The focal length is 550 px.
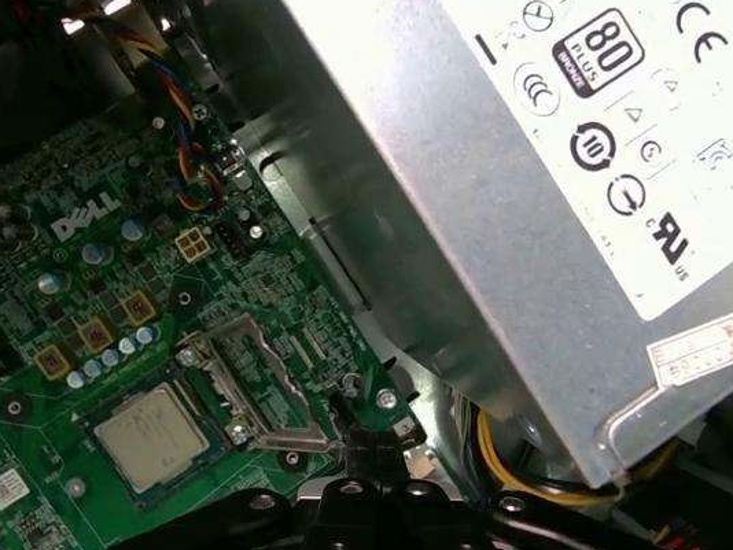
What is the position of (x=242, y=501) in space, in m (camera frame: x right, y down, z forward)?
(-0.024, 0.045, 0.105)

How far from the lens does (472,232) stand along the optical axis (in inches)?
2.93

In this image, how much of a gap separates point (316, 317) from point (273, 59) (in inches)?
5.02

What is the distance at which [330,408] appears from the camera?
21.2 centimetres

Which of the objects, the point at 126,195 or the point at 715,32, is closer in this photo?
the point at 715,32

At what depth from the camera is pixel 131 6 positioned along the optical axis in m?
0.18

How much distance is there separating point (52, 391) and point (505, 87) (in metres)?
0.20

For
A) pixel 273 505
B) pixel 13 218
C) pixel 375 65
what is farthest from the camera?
pixel 13 218

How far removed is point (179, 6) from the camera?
0.591 ft

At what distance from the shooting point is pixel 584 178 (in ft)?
0.25

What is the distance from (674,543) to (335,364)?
136 millimetres

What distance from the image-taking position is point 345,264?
219 millimetres

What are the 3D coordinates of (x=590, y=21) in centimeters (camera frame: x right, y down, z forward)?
(3.1, -3.5, 7.6)

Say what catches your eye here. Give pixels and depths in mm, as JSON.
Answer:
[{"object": "power supply", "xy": [529, 189], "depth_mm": 75}, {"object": "cpu", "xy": [151, 436], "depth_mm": 199}]

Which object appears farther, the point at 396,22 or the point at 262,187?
the point at 262,187

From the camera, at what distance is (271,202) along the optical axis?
0.21 m

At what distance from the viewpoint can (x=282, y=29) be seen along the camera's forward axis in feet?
0.27
